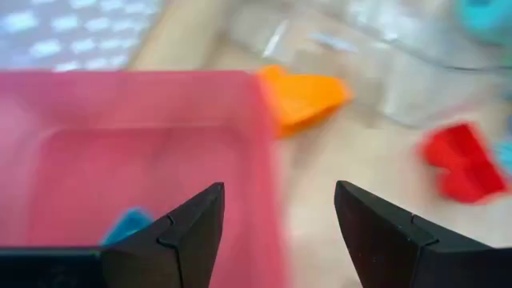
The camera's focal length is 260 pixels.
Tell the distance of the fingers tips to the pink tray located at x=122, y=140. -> 0.158 m
